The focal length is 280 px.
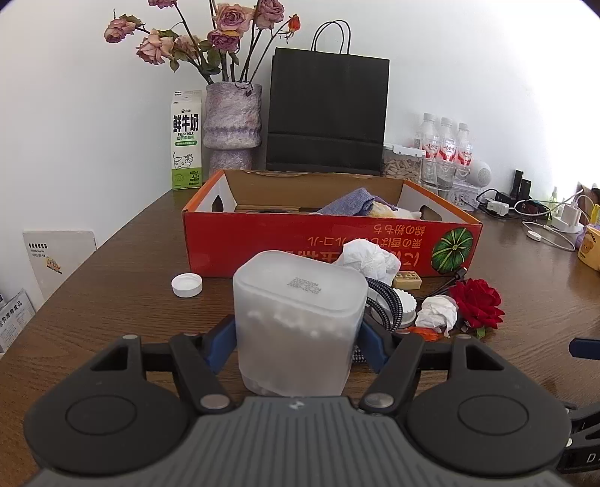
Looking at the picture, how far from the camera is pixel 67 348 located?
0.525 feet

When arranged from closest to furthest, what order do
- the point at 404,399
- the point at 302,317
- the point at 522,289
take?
the point at 404,399 < the point at 302,317 < the point at 522,289

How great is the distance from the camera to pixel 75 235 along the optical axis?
0.73 m

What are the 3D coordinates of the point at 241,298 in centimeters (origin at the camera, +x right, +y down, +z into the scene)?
(-2.5, 2.1, 12.3)

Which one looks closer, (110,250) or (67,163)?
(110,250)

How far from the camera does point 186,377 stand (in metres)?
0.07

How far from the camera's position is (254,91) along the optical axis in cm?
52.3

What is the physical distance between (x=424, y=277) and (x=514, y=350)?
0.14 metres

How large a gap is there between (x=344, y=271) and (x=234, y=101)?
512mm

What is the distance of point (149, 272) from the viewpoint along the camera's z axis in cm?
27.7

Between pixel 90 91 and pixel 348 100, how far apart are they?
72.5 cm

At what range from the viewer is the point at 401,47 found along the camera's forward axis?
1.835 ft

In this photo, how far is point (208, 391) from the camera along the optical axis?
63 millimetres

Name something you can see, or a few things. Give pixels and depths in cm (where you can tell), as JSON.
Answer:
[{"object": "milk carton", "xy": [186, 150], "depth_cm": 56.7}, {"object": "red cardboard box", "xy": [330, 239], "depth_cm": 26.4}, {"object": "purple cloth", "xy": [348, 202]}, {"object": "black paper bag", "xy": [326, 112], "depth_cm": 54.3}, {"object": "white cap", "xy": [187, 285], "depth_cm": 24.5}]

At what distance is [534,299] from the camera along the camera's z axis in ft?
0.86

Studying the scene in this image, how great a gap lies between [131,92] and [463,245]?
821 millimetres

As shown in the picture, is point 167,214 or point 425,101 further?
point 425,101

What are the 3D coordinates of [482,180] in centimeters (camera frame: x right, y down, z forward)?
(52.7, -20.3, 65.9)
